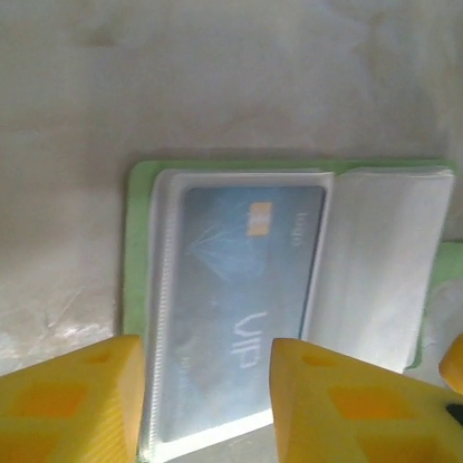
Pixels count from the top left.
The lateral correction needed for the grey credit card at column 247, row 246 is to the right.
Projected onto the approach axis, the distance from the fingertips to the grey credit card comes to 51mm.
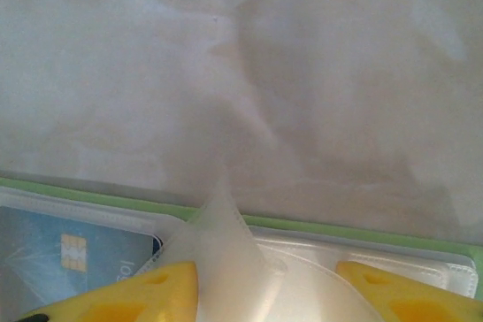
The lateral correction needed for the blue credit card is to the left.
Projected onto the approach axis, the distance from the fingertips to the blue credit card comes to 15mm.
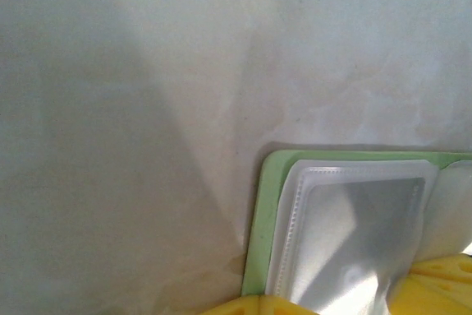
Projected onto the approach axis, the distance from the fingertips to the green cover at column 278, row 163 comes to 6mm.
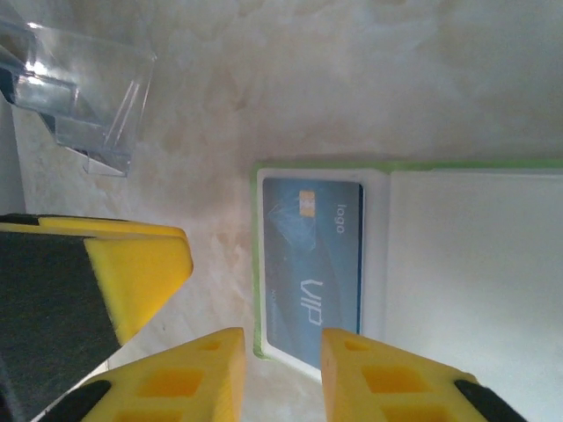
Projected onto the approach axis, the distance from the fingertips to the blue card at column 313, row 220 comes to 65mm.
